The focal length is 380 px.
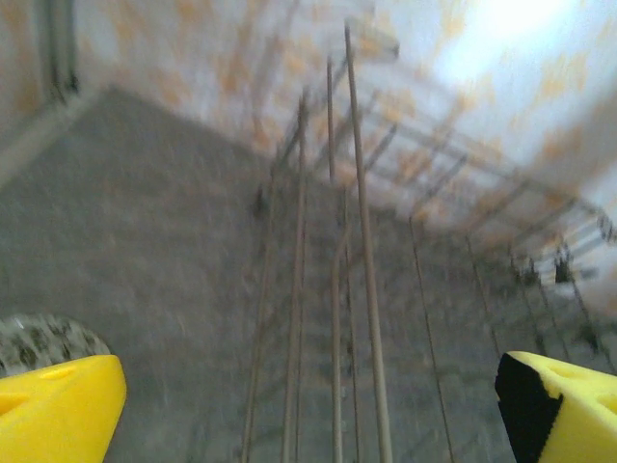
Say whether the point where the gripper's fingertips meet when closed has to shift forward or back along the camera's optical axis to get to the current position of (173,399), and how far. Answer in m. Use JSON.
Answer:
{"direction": "forward", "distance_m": 0.243}

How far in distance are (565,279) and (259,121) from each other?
60.0cm

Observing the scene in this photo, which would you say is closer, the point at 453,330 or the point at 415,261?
the point at 453,330

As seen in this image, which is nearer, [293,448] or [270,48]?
[293,448]

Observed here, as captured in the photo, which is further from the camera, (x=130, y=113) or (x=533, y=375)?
(x=130, y=113)

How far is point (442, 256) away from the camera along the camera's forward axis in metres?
0.615

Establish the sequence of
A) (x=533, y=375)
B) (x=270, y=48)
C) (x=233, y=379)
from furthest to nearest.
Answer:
(x=270, y=48), (x=233, y=379), (x=533, y=375)

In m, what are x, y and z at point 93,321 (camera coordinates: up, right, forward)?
(-0.082, -0.194, 0.347)

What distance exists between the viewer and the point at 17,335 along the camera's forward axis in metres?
0.269

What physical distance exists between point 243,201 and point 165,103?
0.635 feet

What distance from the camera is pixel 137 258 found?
1.315 ft

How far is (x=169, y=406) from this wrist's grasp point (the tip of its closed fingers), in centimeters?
29.2

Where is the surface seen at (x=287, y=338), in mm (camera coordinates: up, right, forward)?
(-116, -18, 417)

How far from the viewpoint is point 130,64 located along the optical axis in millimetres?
513

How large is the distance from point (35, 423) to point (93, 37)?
0.566m

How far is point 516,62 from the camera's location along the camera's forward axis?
43.5 centimetres

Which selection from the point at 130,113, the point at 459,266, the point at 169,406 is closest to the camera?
the point at 169,406

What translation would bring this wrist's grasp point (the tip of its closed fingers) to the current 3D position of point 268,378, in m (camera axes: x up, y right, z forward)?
(-0.113, -0.037, 0.289)

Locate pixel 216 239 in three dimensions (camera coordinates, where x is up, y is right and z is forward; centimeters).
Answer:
(-0.9, -10.5, 45.5)

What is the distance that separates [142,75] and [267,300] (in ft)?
1.178

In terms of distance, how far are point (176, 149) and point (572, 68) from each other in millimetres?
493

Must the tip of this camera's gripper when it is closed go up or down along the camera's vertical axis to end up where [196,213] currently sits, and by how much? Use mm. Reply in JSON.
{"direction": "up", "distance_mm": 58}

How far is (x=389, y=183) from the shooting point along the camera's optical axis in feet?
1.929

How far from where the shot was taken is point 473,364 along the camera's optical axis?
1.660ft

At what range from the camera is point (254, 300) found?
42.8 centimetres

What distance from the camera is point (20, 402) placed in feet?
0.231

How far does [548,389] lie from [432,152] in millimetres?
505
